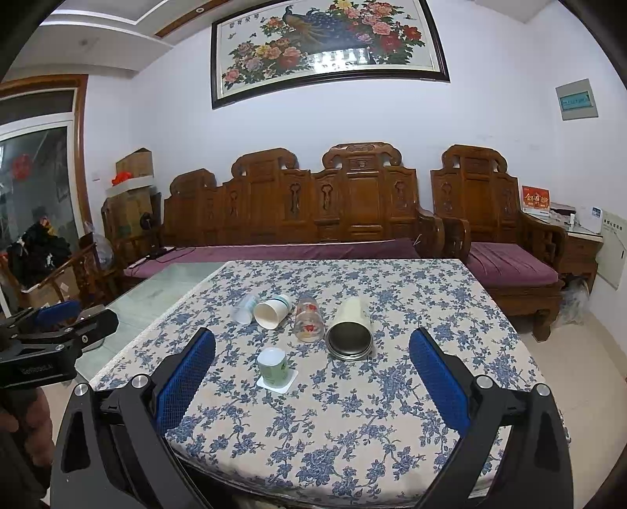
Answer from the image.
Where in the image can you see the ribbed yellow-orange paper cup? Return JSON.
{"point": null}
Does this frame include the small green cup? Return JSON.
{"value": true}
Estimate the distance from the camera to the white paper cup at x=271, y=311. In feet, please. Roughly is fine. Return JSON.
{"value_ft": 2}
